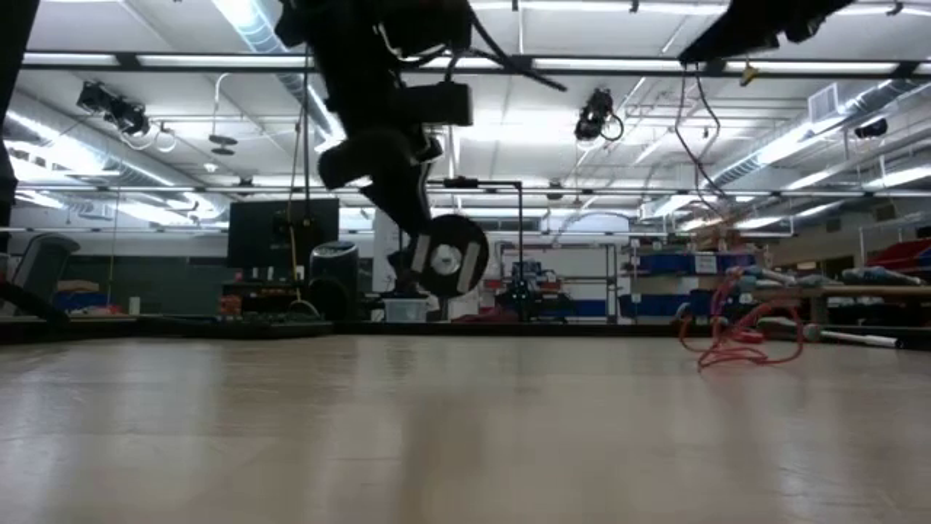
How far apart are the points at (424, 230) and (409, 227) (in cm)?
1.3
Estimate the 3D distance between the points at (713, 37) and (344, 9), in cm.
31.7
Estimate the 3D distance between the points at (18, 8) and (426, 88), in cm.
35.3
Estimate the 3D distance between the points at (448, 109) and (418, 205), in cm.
8.3
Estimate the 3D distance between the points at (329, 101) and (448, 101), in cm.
9.8
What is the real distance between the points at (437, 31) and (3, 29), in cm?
35.6
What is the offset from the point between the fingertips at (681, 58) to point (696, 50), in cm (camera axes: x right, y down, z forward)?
0.6, -0.1, -1.7
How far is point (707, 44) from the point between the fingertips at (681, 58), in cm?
2.9
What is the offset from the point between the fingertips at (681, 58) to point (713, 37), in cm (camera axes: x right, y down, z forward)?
1.3, -0.5, -3.3
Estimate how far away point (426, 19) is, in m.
0.379
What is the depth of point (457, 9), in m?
0.381
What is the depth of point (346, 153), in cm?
32.4
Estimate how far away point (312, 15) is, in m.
0.369
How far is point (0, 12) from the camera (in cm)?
38.4
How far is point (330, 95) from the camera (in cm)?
38.4
